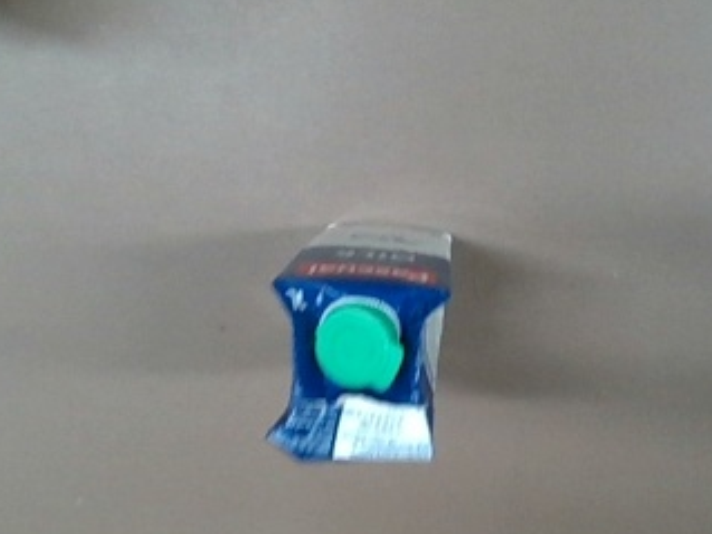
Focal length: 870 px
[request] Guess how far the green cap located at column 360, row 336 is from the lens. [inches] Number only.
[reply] 13.0
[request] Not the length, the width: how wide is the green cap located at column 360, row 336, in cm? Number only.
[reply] 3.3
